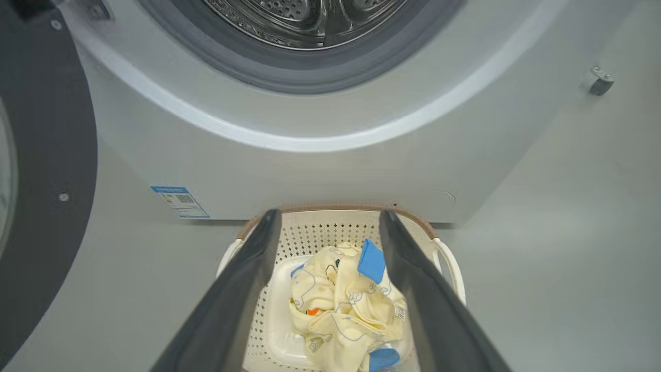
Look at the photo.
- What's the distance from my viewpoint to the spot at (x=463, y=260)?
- 0.472 metres
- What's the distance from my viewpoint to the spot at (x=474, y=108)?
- 0.280 metres
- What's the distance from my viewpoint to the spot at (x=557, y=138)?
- 0.670 metres
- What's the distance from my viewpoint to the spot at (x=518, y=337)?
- 0.390 metres
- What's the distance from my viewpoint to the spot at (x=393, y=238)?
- 0.090 metres
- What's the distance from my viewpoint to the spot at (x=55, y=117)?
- 0.205 metres
